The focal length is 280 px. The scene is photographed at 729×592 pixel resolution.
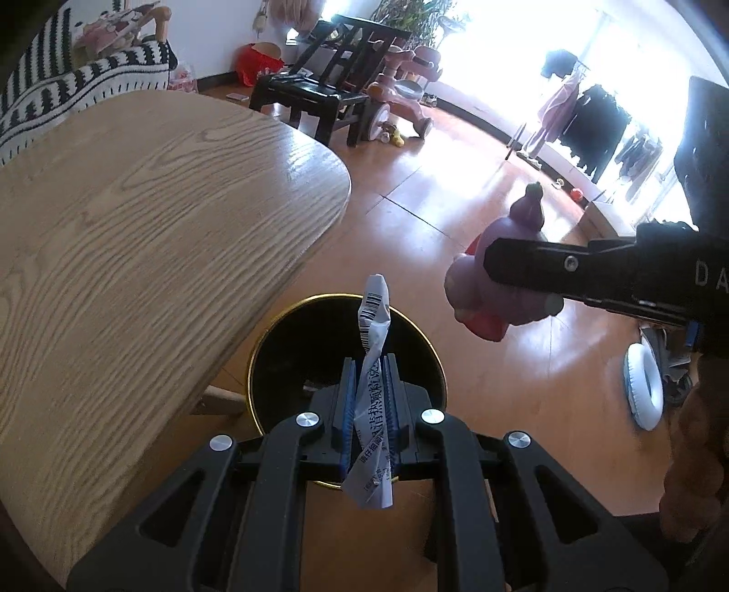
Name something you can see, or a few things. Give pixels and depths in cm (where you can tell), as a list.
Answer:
- bin (274,337): 33.6 cm
- wrapper (375,364)

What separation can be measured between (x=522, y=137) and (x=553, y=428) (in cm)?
280.6

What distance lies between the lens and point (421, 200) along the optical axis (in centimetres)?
111.0

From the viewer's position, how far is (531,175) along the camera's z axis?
2.147 metres

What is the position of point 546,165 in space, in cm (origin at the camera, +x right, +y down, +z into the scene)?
(202.6, -146.0, 239.7)

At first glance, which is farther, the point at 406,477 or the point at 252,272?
the point at 252,272

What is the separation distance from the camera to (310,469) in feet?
0.205

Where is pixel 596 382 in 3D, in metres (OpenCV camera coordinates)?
(0.975, 0.366, 0.839)

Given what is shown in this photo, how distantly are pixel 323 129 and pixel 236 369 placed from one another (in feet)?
2.882

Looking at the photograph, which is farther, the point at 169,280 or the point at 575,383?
the point at 575,383

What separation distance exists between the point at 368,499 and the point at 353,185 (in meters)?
1.062

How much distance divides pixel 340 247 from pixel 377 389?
731 millimetres

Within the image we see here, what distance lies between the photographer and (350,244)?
0.828 metres

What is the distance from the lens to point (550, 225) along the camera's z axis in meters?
1.562

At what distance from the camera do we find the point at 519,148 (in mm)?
2350

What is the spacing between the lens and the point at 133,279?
10.9 cm

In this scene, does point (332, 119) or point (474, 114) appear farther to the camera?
point (474, 114)

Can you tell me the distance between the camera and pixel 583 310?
43.08 inches
